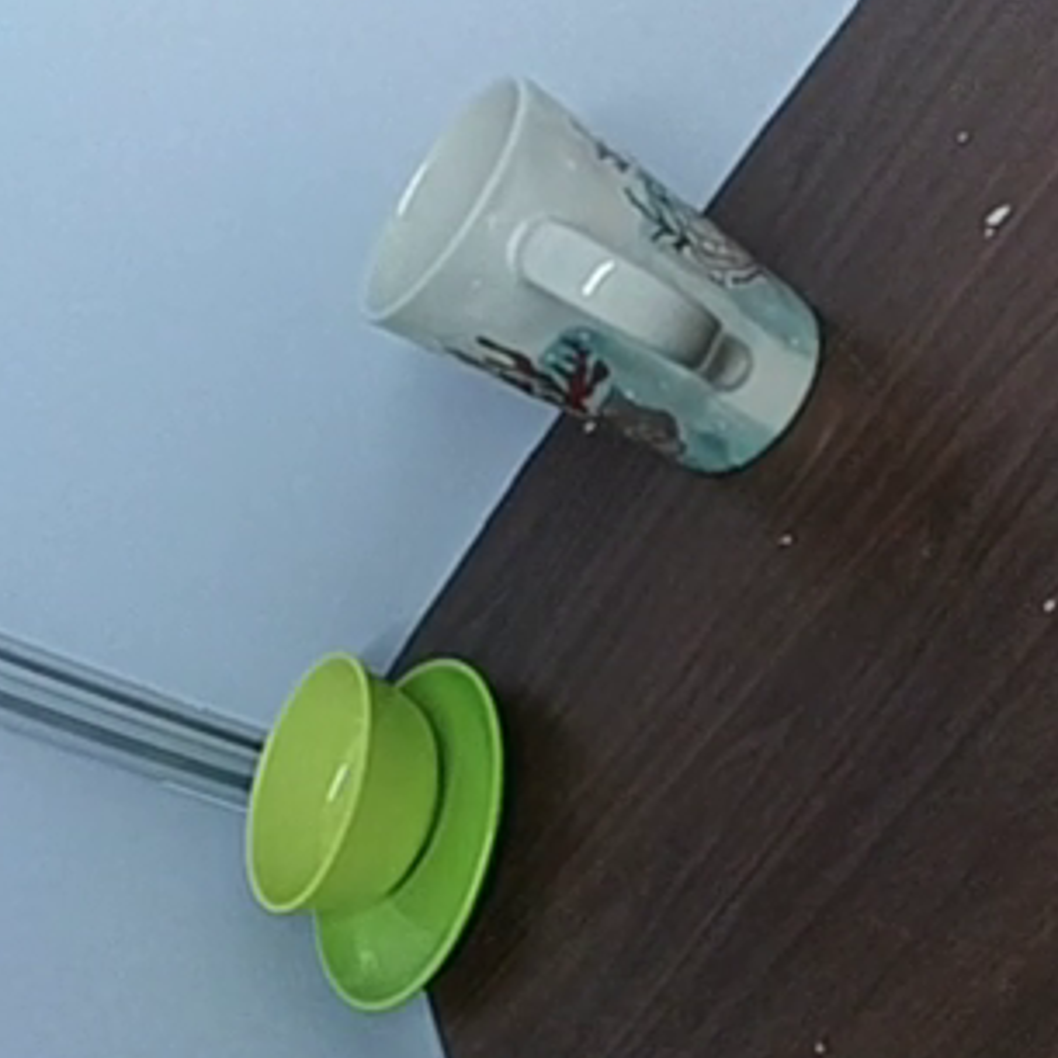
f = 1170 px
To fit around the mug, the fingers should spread 3.1 inches.
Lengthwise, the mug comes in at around 6.1 inches.
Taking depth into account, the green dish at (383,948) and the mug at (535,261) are 11.5 inches apart.
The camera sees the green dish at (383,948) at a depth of 17.9 inches.
